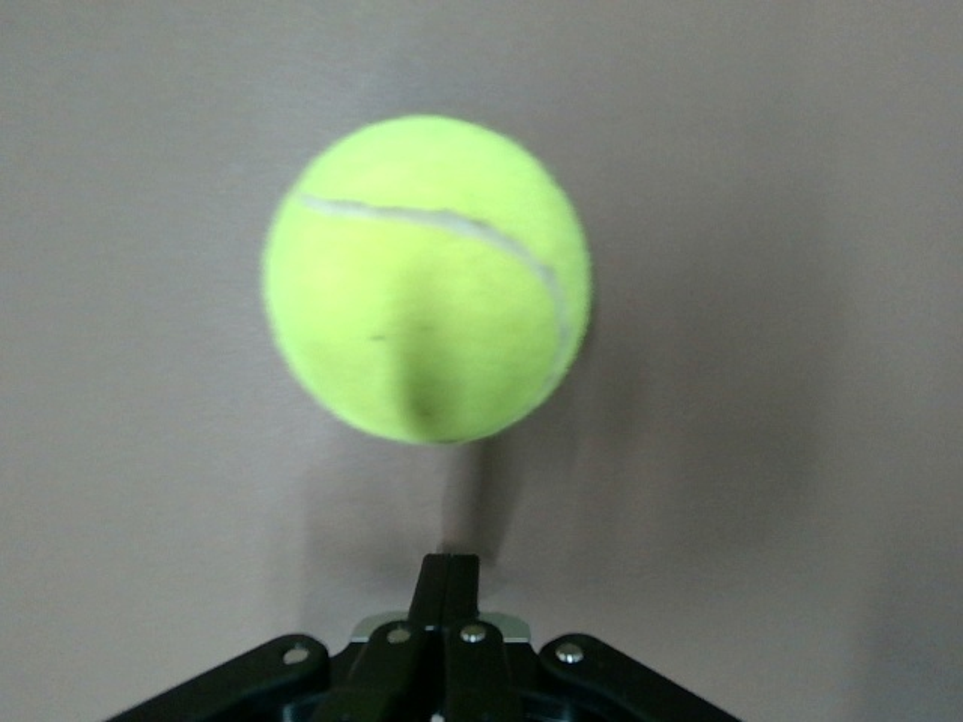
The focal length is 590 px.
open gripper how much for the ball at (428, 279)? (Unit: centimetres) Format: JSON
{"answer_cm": 6.6}
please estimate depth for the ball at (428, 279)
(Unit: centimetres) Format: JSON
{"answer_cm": 9.8}
